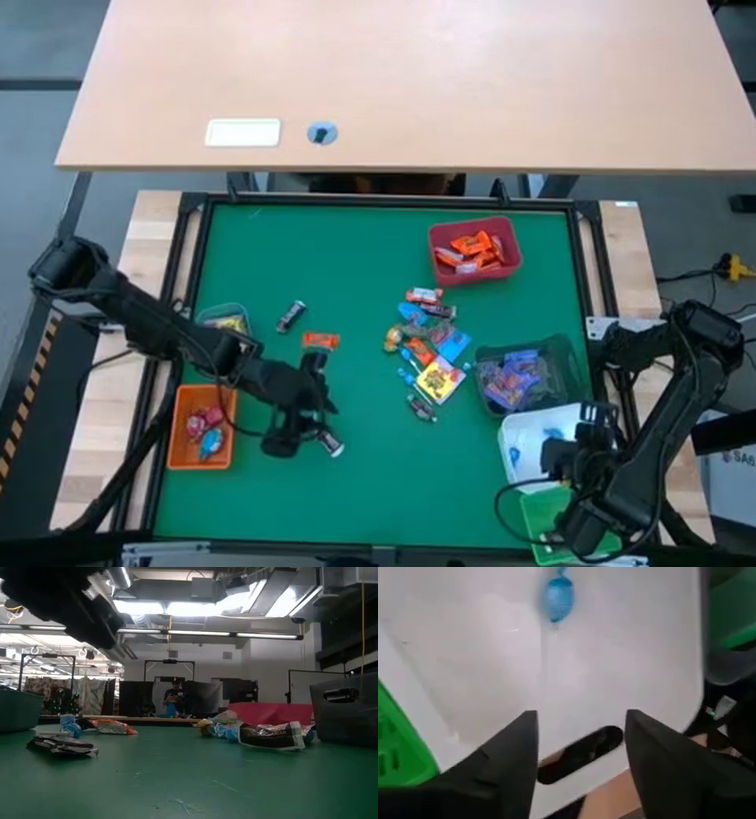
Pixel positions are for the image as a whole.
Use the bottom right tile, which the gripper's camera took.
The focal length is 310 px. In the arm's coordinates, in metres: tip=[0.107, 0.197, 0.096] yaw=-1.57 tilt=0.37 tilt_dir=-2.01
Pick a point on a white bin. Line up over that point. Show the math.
White bin: at (482, 644)
Where the gripper would land: (521, 630)
Gap right in the image ≈ -0.024 m
Gap up in the image ≈ -0.006 m
Image right, in the arm's axes = (cos(yaw), sin(yaw)) = (cos(-1.57), sin(-1.57)) = (0.001, -1.000)
Image up, in the arm's axes = (-sin(yaw), cos(yaw)) = (1.000, 0.001)
Move = gap right * image right + gap up * image up = -0.024 * (0.001, -1.000) + (-0.006) * (1.000, 0.001) = (-0.006, 0.024) m
New position = tip + move = (0.107, 0.197) + (-0.006, 0.024) = (0.101, 0.221) m
Length of the move = sqrt((-0.006)^2 + 0.024^2) = 0.025 m
Already lined up (within 0.02 m)? 0.025 >= 0.02, so no
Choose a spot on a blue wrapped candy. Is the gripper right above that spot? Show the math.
Blue wrapped candy: at (557, 595)
Where the gripper would land: (521, 630)
Gap right in the image ≈ 0.020 m
Gap up in the image ≈ 0.022 m
Image right, in the arm's axes = (cos(yaw), sin(yaw)) = (cos(-1.57), sin(-1.57)) = (0.001, -1.000)
Image up, in the arm's axes = (-sin(yaw), cos(yaw)) = (1.000, 0.001)
Move = gap right * image right + gap up * image up = 0.020 * (0.001, -1.000) + 0.022 * (1.000, 0.001) = (0.022, -0.020) m
New position = tip + move = (0.107, 0.197) + (0.022, -0.020) = (0.129, 0.177) m
Length of the move = sqrt(0.022^2 + (-0.020)^2) = 0.030 m
Lined up (within 0.02 m)? 0.030 >= 0.02, so no
